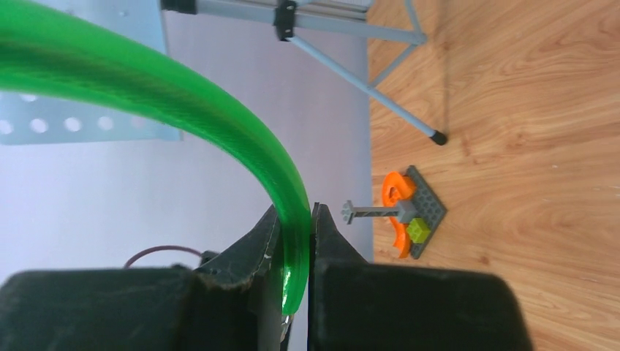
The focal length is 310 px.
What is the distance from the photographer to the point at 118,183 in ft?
2.277

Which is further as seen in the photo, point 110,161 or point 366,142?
point 366,142

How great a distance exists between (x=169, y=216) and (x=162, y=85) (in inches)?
28.34

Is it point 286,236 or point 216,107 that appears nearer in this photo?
point 216,107

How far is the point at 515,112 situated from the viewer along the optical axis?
1.306 ft

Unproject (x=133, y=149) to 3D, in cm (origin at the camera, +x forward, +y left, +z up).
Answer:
(70.7, 39.3, 5.5)

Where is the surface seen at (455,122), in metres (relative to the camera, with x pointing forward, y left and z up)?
(0.502, -0.240, 0.082)

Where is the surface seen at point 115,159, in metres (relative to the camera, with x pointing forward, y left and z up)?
(0.696, 0.428, 0.031)

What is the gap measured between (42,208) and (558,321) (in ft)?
2.951

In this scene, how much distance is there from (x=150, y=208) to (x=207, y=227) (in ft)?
0.433

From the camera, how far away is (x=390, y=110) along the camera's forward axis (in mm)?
706

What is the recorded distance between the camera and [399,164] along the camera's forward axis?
0.660 m

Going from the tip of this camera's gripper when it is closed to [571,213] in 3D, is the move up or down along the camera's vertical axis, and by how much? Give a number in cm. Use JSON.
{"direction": "down", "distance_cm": 2.4}

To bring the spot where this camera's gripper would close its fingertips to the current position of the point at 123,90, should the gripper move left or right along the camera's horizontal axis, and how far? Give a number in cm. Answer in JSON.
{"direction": "left", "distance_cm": 2.9}

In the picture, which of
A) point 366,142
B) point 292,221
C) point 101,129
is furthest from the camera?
point 366,142

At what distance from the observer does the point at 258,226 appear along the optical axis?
0.362ft

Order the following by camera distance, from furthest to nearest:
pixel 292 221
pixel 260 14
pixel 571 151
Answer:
pixel 260 14
pixel 571 151
pixel 292 221

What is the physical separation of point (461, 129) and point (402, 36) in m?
0.186

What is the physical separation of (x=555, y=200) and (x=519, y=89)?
14.4cm

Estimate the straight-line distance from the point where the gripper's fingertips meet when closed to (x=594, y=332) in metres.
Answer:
0.359

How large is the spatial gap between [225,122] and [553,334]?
1.451 feet

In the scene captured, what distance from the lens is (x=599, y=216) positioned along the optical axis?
1.006ft

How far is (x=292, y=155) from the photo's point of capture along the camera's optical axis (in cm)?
79.5

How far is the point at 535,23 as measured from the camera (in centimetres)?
37.3

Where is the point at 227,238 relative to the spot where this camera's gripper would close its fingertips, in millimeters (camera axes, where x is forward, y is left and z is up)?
(590, 182, -135)

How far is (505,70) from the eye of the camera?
0.414m

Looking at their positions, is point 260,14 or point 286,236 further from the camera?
point 260,14
